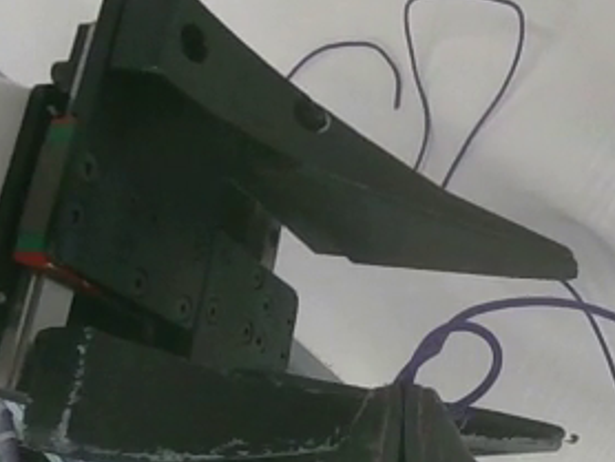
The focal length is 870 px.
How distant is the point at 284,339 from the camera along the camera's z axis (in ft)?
0.77

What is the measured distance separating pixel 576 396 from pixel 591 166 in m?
0.09

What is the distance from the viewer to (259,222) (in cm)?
22.4

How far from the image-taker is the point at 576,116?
13.88 inches

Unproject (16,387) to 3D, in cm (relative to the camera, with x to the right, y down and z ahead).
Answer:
(-5.3, 2.9, 16.2)

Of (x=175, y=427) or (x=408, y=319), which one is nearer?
(x=175, y=427)

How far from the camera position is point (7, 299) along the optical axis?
0.17 meters

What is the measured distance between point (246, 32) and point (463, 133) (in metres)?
0.16

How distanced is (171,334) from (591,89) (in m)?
0.23

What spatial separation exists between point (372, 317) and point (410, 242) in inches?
6.97

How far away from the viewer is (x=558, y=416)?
1.100ft

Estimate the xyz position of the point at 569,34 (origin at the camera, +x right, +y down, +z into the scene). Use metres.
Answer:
(0.110, -0.083, 0.361)

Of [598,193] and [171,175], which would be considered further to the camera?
[598,193]

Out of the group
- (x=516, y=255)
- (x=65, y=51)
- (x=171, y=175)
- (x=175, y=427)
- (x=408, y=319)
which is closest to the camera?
(x=175, y=427)

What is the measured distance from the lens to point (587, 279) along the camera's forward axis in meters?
0.34

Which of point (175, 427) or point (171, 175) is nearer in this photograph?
point (175, 427)

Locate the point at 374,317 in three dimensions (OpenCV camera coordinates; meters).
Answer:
(0.032, 0.040, 0.399)

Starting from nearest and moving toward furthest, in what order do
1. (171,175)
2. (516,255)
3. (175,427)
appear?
(175,427) < (171,175) < (516,255)

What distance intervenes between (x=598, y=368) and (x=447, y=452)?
0.25 m

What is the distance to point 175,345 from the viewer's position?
0.653 ft

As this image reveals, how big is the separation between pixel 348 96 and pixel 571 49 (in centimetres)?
11.6

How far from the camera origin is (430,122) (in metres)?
0.40

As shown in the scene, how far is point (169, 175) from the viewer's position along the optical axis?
193 millimetres
